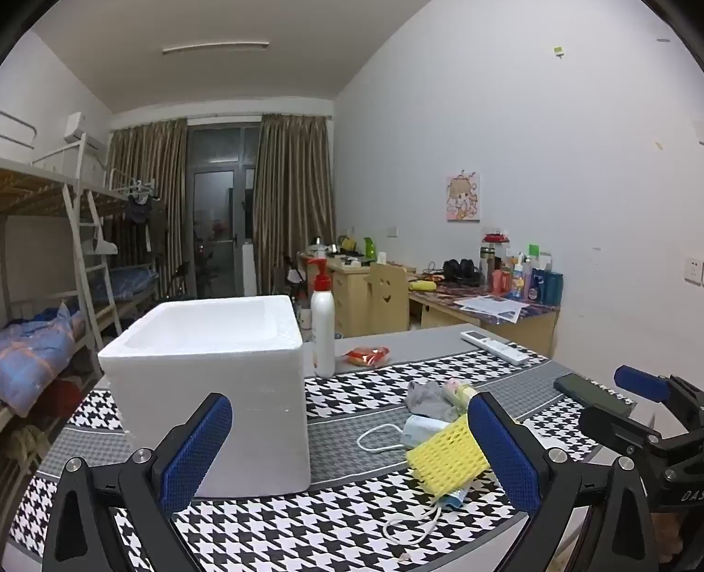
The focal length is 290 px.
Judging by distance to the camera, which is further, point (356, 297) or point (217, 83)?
point (217, 83)

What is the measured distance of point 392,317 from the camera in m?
1.37

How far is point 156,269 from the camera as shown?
10.358 feet

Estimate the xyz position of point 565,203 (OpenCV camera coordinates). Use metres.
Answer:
(0.959, -0.397, 0.988)

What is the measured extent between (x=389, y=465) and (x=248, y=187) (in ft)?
13.37

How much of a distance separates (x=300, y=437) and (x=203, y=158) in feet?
13.94

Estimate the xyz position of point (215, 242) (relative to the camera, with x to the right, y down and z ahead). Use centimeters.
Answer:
(-189.9, -63.8, 366.4)

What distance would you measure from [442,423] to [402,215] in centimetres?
222.1

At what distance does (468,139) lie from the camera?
1.51 meters

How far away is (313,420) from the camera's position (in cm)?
35.2

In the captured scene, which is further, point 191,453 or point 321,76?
point 321,76

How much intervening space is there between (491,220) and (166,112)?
14.006 ft

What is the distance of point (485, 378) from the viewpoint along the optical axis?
463mm

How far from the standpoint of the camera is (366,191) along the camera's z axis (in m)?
2.98

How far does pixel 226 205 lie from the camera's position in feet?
11.94

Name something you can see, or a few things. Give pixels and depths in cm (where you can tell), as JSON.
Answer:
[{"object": "net", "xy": [449, 457]}, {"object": "white foam box", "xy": [208, 383], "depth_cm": 18.1}]

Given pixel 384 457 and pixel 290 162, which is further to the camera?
pixel 290 162

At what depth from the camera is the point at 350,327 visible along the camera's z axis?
203.7cm
